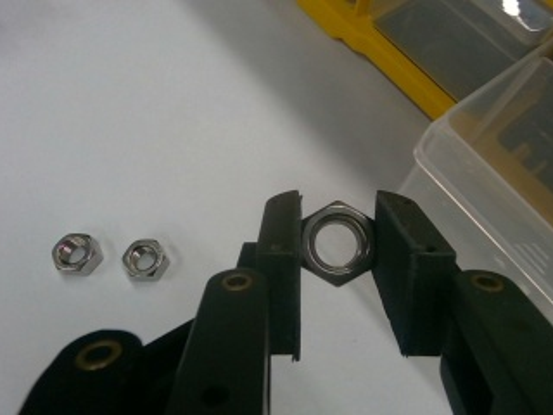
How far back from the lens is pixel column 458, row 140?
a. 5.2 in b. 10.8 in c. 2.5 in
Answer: a.
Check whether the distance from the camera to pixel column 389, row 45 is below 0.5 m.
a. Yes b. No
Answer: a.
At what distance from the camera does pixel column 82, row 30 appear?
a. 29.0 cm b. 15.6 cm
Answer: a.
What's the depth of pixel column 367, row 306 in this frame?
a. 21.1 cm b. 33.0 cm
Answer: a.
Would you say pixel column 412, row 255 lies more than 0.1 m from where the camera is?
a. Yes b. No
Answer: b.
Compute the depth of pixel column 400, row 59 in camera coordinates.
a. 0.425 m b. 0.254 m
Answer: b.
